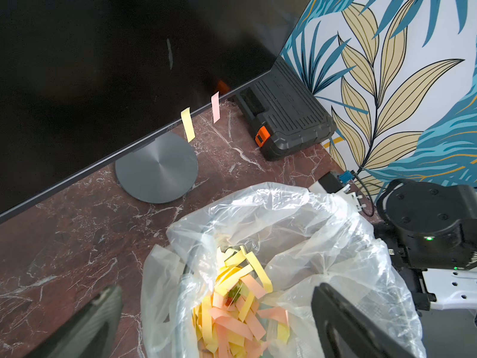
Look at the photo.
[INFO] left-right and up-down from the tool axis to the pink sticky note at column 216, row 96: Left by 0.0 inches, up by 1.8 inches
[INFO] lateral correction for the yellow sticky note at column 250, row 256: Right
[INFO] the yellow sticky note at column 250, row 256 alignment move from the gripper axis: Right by 2.4 inches, down by 7.5 inches
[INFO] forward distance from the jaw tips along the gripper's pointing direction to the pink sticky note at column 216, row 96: 14.1 inches
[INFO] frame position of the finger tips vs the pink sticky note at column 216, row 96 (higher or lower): Lower
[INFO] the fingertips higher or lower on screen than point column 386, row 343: Higher
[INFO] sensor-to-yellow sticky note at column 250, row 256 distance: 14.1 inches
